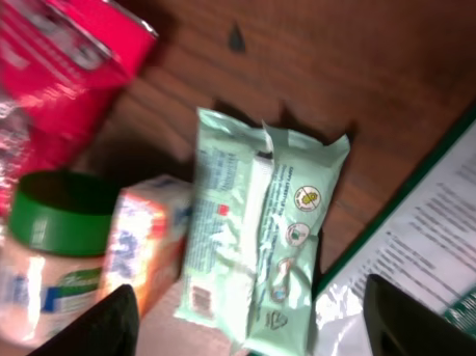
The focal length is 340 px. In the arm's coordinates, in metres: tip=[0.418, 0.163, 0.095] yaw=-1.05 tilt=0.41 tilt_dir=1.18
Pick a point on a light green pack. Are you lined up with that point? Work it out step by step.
Light green pack: pixel (261, 244)
Spot straight below the gripper: (284, 236)
Error right in the picture ~ -0.012 m
Error up in the picture ~ -0.006 m
Picture right, in the arm's axes = (cos(yaw), sin(yaw)) = (cos(-1.05), sin(-1.05)) = (0.498, -0.867)
Picture up, in the arm's axes = (-sin(yaw), cos(yaw)) = (0.867, 0.498)
Move = error right * picture right + error up * picture up = -0.012 * (0.498, -0.867) + (-0.006) * (0.867, 0.498) = (-0.011, 0.007) m
New position = tip + move = (0.418, 0.163) + (-0.011, 0.007) = (0.407, 0.170) m
Distance to move = sqrt((-0.011)**2 + 0.007**2) = 0.013 m
Lined up (within 0.02 m)? 0.013 < 0.02, so yes
